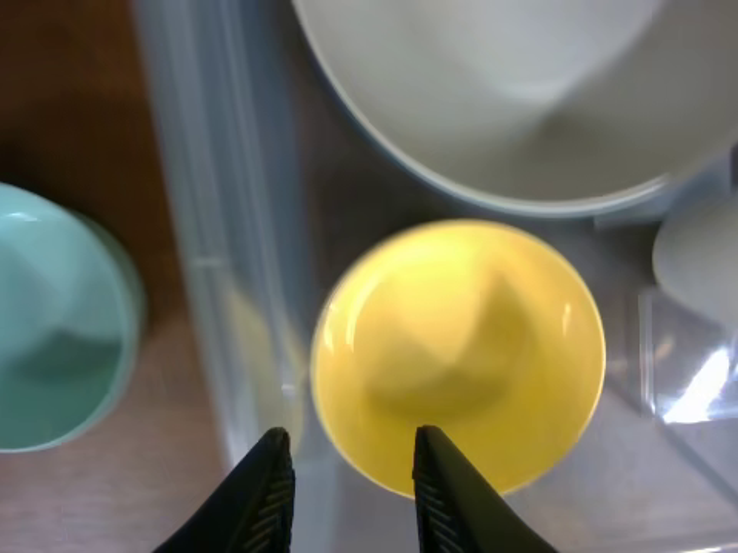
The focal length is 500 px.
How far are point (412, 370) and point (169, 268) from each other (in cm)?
13.4

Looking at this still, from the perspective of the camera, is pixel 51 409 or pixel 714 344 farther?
pixel 714 344

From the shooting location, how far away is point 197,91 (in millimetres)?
239

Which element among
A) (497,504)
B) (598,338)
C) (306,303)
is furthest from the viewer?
(306,303)

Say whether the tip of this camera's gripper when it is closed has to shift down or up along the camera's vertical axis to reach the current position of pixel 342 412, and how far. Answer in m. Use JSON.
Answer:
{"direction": "down", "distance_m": 0.026}

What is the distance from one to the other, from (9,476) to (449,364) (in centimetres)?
24.9

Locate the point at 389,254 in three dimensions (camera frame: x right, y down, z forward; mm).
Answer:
(9, -9, 213)

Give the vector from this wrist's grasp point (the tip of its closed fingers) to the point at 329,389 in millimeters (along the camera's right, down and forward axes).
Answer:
(-14, 15, 120)

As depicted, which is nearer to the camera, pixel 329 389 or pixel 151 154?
pixel 329 389

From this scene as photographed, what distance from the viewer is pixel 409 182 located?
9.91 inches

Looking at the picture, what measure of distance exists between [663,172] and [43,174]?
27.9cm

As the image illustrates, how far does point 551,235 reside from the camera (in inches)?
10.20

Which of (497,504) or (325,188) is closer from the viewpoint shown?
(497,504)

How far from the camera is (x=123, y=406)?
265 mm

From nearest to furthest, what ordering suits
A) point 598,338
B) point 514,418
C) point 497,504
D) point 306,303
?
point 497,504 < point 598,338 < point 514,418 < point 306,303

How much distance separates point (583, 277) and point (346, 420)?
5.68 inches

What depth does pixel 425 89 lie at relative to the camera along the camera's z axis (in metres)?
0.21

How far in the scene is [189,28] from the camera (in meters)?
0.23

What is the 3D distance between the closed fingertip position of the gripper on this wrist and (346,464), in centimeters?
19.5

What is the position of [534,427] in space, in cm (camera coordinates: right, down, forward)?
(7.5, 6.9, 22.7)

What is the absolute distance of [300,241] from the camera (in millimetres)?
254

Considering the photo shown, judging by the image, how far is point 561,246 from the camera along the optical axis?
0.854ft

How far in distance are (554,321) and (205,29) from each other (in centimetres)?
21.1

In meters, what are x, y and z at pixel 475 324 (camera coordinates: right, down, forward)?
(0.053, 0.024, 0.248)

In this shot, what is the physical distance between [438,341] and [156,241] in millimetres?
151

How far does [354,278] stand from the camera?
20.6cm

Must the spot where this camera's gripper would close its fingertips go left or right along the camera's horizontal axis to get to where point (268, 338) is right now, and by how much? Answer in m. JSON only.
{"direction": "left", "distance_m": 0.050}
